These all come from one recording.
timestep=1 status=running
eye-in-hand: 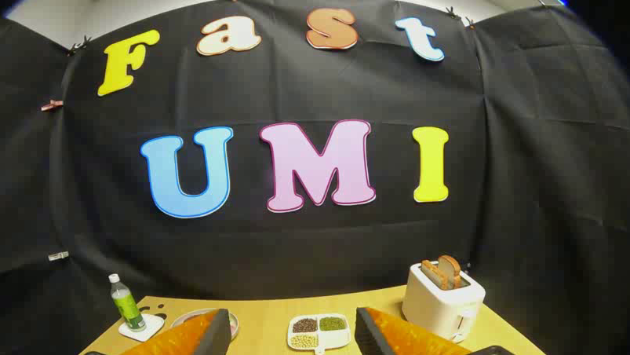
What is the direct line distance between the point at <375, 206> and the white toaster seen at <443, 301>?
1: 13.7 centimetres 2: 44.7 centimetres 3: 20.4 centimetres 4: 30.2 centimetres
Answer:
2: 44.7 centimetres
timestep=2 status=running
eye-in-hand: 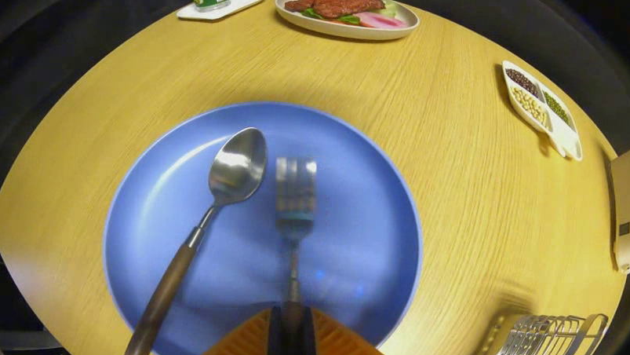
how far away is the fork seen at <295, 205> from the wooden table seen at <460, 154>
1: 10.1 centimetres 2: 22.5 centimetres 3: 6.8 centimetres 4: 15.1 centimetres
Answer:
4: 15.1 centimetres
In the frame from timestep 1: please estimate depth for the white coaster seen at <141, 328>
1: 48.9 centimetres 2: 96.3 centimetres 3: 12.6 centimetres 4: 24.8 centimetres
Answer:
1: 48.9 centimetres
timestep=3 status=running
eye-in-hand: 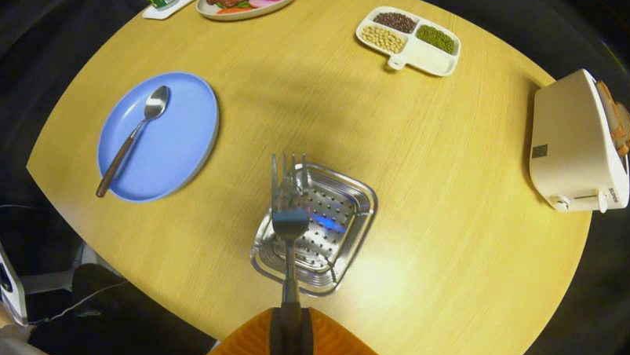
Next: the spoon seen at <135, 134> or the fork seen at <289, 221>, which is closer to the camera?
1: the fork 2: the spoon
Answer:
1: the fork
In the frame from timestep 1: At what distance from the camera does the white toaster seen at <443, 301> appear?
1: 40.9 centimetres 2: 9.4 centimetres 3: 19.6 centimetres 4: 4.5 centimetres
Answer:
1: 40.9 centimetres
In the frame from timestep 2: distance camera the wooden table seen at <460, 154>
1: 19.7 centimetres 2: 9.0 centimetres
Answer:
1: 19.7 centimetres
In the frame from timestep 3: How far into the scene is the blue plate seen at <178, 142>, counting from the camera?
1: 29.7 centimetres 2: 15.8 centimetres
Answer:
1: 29.7 centimetres
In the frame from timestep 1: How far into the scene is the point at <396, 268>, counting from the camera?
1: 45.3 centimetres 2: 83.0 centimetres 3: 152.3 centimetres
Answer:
2: 83.0 centimetres
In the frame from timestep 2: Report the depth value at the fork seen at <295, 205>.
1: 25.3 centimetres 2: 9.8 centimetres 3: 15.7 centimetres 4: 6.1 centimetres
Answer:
3: 15.7 centimetres
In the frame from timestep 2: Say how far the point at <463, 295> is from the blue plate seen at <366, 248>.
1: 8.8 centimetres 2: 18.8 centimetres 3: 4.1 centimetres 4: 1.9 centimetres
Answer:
1: 8.8 centimetres
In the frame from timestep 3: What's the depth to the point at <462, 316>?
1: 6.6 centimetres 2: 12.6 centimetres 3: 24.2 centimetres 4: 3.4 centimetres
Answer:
3: 24.2 centimetres
